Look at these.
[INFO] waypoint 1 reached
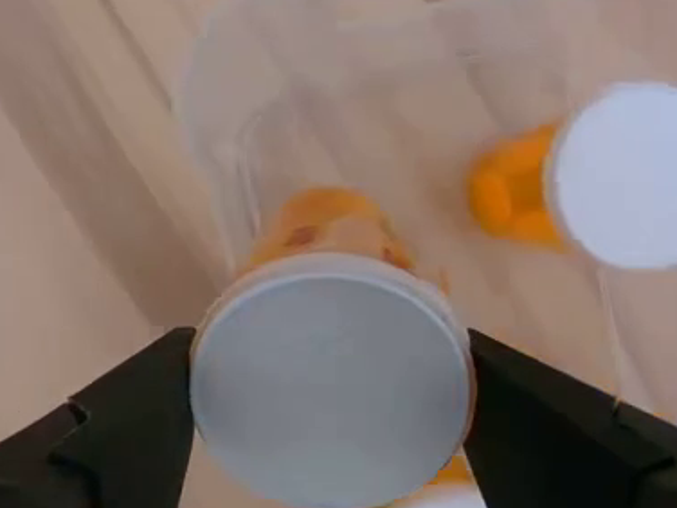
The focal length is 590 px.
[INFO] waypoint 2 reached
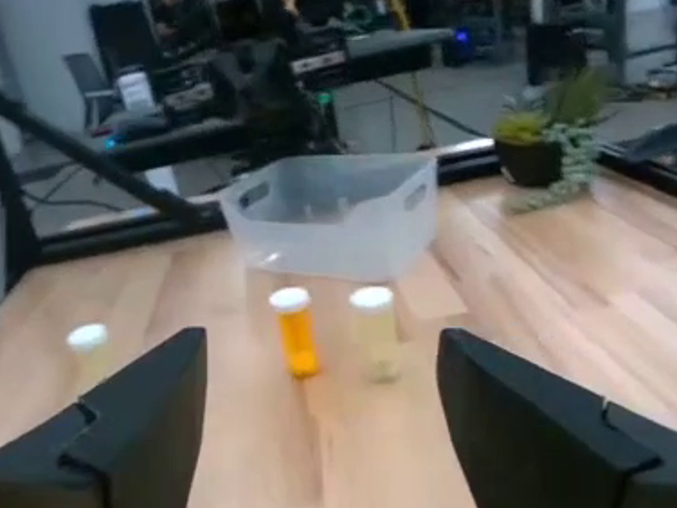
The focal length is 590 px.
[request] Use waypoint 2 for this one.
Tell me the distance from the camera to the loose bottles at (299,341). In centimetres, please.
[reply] 40.2 cm.
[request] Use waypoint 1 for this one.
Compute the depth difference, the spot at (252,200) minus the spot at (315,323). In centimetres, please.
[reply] 11.8 cm.
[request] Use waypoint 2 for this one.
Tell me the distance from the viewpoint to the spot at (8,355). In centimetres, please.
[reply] 50.8 cm.
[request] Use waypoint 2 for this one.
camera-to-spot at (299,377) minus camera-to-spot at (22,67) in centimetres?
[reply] -457.0 cm.
